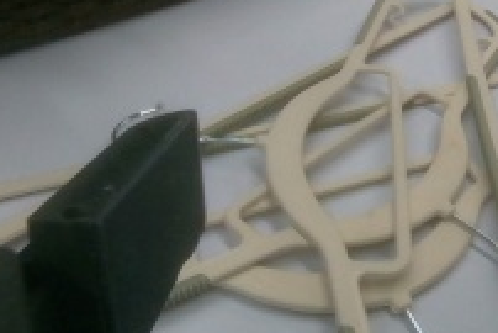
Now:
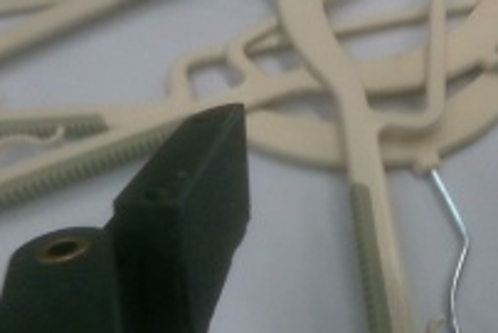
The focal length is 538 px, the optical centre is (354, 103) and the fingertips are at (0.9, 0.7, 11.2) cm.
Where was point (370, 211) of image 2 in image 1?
out of view
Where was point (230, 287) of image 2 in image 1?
out of view
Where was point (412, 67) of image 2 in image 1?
[382, 220]
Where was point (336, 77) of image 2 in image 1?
[319, 232]
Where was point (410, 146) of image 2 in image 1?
[386, 290]
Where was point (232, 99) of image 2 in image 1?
[232, 256]
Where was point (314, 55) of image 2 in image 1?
[299, 214]
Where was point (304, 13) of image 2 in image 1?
[289, 177]
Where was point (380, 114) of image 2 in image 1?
[359, 263]
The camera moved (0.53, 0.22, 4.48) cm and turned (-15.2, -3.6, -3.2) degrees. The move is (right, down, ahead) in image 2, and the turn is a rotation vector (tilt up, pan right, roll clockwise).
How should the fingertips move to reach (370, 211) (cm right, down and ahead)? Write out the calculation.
Match in image 1: out of view, so can't triangulate
Depth ≈ 17.1 cm
Right of the camera = (x - centre x) * depth / focal length = (370 - 354) * 17.1 / 538 = 0.5 cm
Down from the camera = (y - centre y) * depth / focal length = (211 - 103) * 17.1 / 538 = 3.4 cm
Offset = (right, down, depth) - fingertips = (0.5, 3.4, 17.1) - (0.9, 0.7, 11.2) = (-0.4, 2.7, 5.9) cm
Between the fingers? no
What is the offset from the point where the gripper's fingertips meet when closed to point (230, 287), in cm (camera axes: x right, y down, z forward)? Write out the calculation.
Match in image 1: out of view, so can't triangulate
Depth ≈ 15.7 cm
Right of the camera = (x - centre x) * depth / focal length = (230 - 354) * 15.7 / 538 = -3.6 cm
Down from the camera = (y - centre y) * depth / focal length = (287 - 103) * 15.7 / 538 = 5.4 cm
Offset = (right, down, depth) - fingertips = (-3.6, 5.4, 15.7) - (0.9, 0.7, 11.2) = (-4.5, 4.7, 4.5) cm
Between the fingers? no
